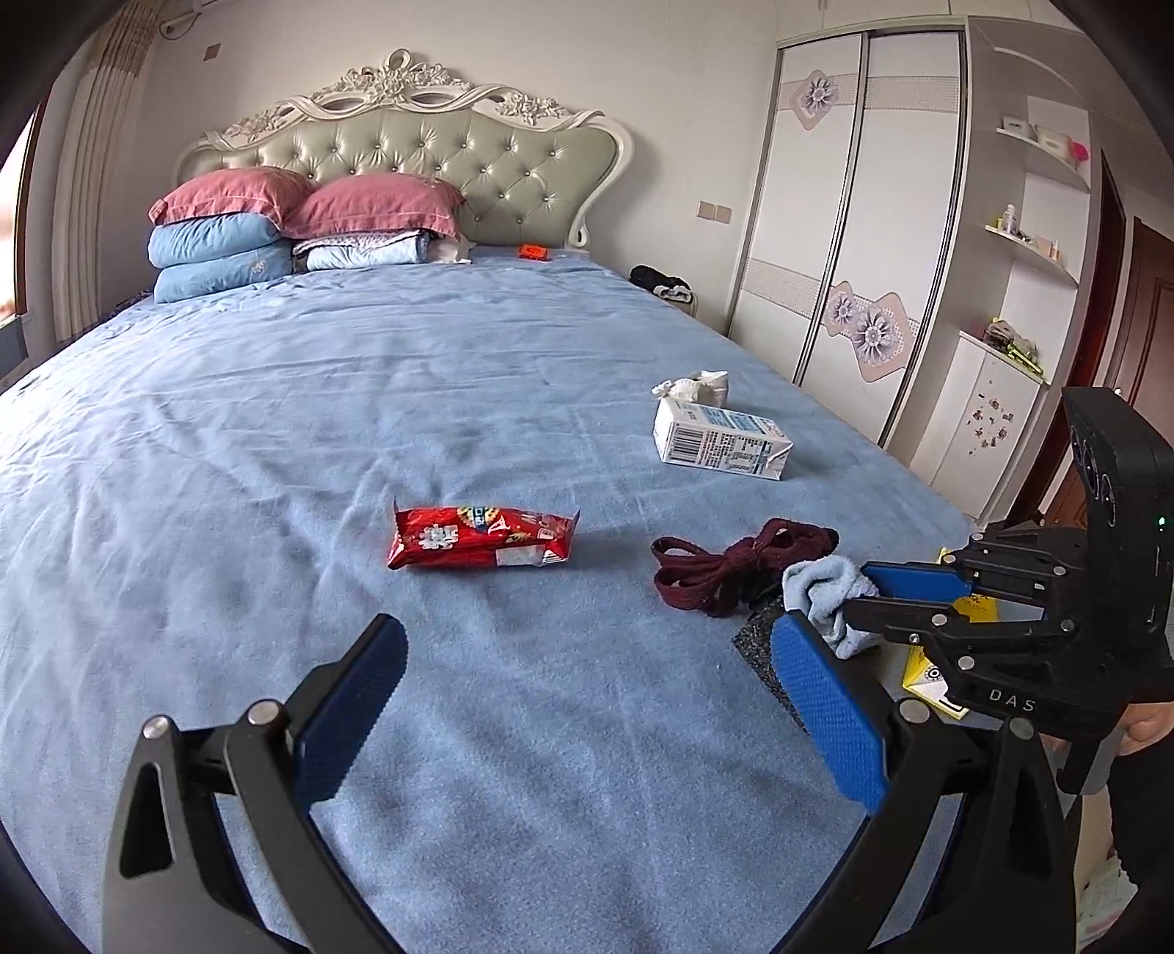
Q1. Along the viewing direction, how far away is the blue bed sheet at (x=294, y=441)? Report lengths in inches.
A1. 12.7 inches

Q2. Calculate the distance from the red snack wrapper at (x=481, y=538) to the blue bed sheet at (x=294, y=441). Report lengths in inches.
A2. 8.9 inches

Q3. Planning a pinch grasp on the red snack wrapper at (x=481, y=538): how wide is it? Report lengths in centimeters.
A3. 3.3 centimeters

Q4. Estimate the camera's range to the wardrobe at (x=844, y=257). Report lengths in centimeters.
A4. 149.5 centimeters

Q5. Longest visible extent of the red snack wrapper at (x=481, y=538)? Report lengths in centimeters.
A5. 9.5 centimeters

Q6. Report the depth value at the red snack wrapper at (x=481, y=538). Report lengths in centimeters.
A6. 22.9 centimeters

